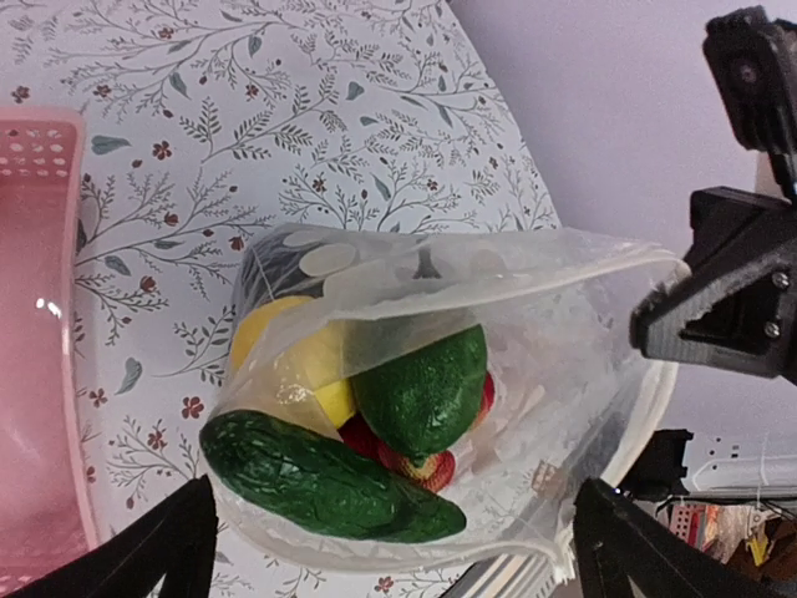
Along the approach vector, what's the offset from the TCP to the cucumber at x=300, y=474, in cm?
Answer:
2.7 centimeters
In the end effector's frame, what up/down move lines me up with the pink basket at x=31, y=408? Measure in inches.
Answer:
down: 2.6 inches
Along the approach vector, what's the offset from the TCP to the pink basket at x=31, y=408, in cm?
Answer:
8.6 centimeters
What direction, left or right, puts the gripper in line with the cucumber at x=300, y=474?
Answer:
left
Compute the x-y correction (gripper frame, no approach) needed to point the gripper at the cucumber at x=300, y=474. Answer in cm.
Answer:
left: 3.1 centimeters and down: 2.0 centimeters
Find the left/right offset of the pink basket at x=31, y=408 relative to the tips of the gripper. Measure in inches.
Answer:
left: 9.4 inches
